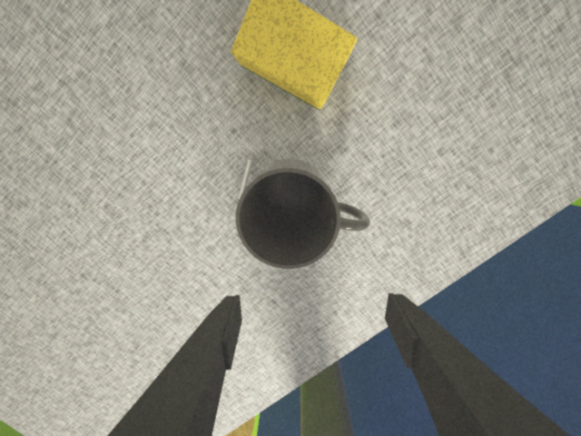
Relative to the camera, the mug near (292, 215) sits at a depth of thirty-two centimetres.
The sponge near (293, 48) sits twenty-four centimetres from the camera.
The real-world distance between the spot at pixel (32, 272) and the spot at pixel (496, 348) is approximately eighty centimetres.
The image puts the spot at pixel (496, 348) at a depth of fifty-three centimetres.
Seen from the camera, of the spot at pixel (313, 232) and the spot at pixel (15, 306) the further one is the spot at pixel (15, 306).
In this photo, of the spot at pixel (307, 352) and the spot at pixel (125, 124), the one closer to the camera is the spot at pixel (125, 124).
